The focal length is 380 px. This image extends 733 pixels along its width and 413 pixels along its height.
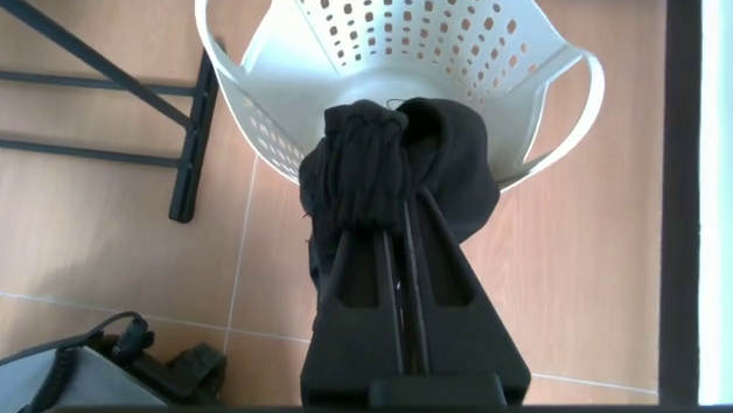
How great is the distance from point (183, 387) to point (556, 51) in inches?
26.33

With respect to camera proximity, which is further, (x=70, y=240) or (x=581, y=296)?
(x=70, y=240)

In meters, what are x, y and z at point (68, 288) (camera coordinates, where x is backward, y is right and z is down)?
(-0.804, -0.646, 0.179)

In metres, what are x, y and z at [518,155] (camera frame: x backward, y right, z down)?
(-0.480, 0.193, -0.064)

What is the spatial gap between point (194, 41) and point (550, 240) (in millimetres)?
892

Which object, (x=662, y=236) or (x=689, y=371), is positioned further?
(x=662, y=236)

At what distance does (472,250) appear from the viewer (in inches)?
29.52

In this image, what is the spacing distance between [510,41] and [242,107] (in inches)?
15.25

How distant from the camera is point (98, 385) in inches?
20.32

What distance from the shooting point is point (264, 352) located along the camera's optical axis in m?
0.756

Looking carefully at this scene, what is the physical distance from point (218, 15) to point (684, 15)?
3.203ft

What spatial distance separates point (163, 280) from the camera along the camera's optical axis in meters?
0.792

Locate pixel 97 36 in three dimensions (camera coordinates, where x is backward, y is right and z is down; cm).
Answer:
(-88.8, -64.5, -40.8)

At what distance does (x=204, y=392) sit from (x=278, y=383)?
184mm

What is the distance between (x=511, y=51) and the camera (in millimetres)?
546

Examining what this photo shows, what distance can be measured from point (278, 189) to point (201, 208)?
173 millimetres

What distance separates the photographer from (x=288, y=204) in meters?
0.795

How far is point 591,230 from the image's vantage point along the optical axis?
74.2 cm

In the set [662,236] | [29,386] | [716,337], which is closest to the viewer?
[29,386]

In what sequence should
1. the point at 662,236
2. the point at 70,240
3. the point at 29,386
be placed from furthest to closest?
1. the point at 70,240
2. the point at 662,236
3. the point at 29,386

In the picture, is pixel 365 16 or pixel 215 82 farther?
pixel 215 82

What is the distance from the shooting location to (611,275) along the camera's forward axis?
0.727 m

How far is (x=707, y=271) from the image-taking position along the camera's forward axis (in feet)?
2.047
